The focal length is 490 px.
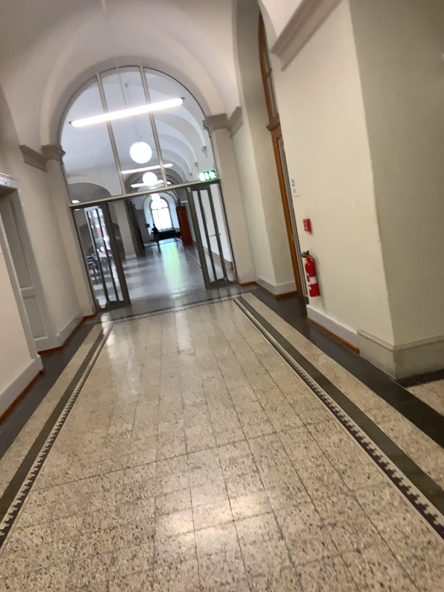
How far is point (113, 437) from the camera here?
145 inches

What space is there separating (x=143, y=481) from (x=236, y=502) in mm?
676

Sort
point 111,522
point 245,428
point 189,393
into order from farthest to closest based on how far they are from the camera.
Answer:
point 189,393, point 245,428, point 111,522

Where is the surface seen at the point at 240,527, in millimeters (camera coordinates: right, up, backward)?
(85, -1122, -2371)

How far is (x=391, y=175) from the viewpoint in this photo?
3.59 metres

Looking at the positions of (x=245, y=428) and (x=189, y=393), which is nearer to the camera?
(x=245, y=428)

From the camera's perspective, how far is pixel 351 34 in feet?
11.1

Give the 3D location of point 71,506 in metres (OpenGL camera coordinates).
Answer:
(-0.87, -1.23, -2.85)

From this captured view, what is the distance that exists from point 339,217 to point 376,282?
81cm

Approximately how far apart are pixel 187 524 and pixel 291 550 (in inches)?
22.6

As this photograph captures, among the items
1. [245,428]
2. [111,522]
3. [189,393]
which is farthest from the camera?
[189,393]

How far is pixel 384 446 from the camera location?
2811 mm

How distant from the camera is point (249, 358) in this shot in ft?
16.3

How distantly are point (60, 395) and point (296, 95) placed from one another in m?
3.79

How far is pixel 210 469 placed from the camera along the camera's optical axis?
296 cm

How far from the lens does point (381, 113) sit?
3514mm

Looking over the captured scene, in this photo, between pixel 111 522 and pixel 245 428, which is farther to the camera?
pixel 245 428

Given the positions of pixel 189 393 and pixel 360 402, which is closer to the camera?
pixel 360 402

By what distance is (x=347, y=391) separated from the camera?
371 cm

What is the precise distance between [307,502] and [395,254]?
2.00 meters

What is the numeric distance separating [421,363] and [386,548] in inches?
76.7

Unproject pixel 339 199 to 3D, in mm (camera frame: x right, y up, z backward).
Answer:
(1008, 821, -4238)

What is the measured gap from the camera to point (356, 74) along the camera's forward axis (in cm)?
344
